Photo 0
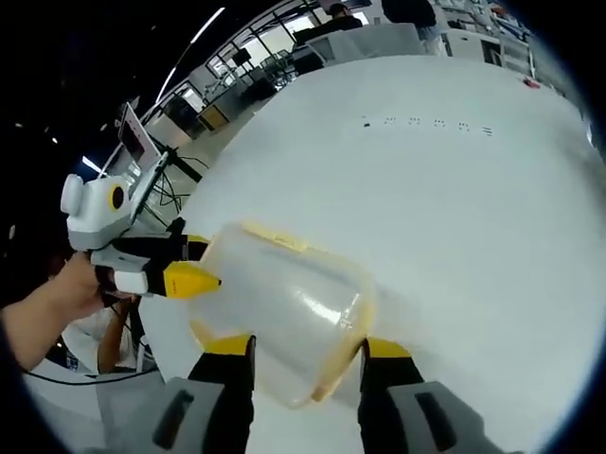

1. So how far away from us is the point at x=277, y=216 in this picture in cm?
28.5
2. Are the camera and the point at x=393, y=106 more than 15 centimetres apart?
Yes.
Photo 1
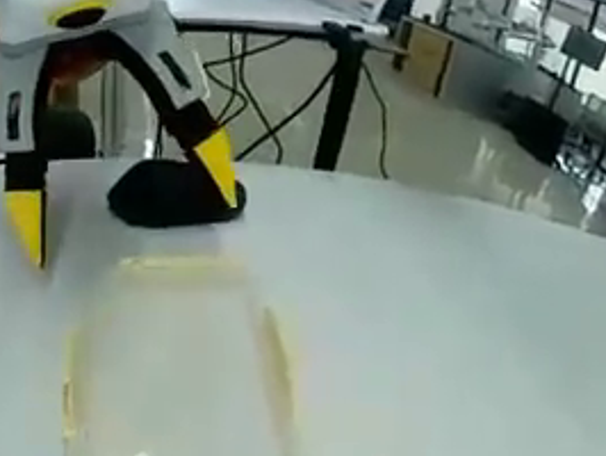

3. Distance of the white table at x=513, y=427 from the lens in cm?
26.6
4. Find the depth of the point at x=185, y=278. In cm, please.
29.3
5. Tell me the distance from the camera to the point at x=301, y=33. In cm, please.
42.7
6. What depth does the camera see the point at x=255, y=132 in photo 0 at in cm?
51.9
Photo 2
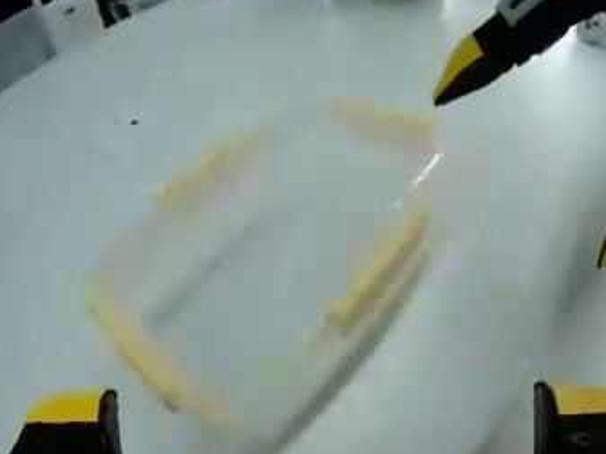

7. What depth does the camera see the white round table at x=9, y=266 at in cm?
26.1
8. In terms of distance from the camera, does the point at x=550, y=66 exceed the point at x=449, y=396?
Yes.
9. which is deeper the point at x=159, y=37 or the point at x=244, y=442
point at x=159, y=37
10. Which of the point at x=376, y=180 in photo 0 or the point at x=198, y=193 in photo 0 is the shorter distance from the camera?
point at x=376, y=180 in photo 0
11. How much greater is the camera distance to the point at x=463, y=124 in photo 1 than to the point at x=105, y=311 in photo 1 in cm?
397.0
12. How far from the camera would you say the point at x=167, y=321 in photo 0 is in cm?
31.6
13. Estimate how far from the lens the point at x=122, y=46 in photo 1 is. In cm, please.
24.2
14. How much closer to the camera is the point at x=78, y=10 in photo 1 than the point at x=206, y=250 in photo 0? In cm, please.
3.1
